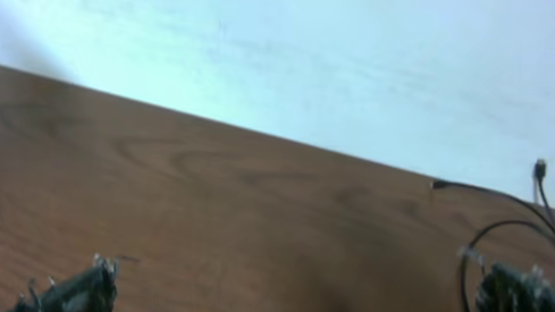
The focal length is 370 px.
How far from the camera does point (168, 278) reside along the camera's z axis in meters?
0.397

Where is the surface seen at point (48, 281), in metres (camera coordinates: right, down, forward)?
(-0.237, 0.131, 0.381)

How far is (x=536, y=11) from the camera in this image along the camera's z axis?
15.57 inches

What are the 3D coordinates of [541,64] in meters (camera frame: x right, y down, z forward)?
(0.313, -0.109, 0.426)

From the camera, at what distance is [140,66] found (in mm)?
581

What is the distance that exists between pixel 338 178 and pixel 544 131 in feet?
0.917

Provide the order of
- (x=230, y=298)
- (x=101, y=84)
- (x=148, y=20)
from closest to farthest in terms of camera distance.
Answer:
1. (x=230, y=298)
2. (x=148, y=20)
3. (x=101, y=84)

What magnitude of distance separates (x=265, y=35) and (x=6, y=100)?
0.425m

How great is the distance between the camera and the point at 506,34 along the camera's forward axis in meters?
0.417

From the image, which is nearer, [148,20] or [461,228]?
[461,228]

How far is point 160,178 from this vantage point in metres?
0.502

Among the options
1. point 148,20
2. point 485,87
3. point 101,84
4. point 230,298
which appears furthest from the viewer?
point 101,84

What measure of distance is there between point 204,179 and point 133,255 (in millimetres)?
139

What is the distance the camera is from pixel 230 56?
52.8 cm

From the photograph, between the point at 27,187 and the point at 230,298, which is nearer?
the point at 230,298

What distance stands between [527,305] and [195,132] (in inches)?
21.28

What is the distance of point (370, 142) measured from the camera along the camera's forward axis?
560mm

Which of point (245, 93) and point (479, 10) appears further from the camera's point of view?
point (245, 93)

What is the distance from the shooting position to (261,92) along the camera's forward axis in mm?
554

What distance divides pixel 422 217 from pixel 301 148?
0.674 ft

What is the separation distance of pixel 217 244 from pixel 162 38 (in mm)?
307

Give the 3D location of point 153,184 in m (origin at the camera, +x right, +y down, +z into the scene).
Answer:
(-0.164, 0.038, 0.492)

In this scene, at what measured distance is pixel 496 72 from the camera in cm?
44.6
